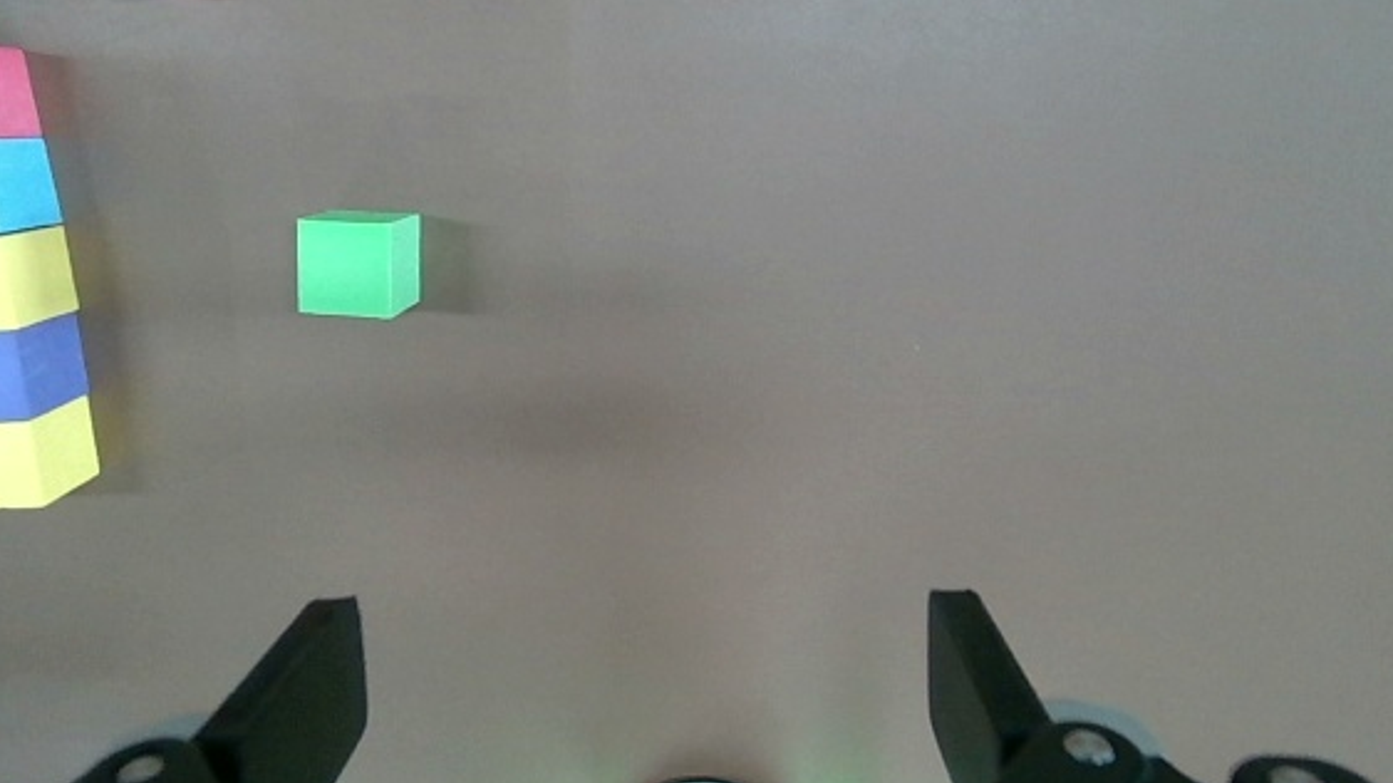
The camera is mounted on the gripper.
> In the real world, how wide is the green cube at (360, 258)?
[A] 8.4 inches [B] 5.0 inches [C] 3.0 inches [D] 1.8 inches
C
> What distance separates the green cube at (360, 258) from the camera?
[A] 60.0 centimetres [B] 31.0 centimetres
A
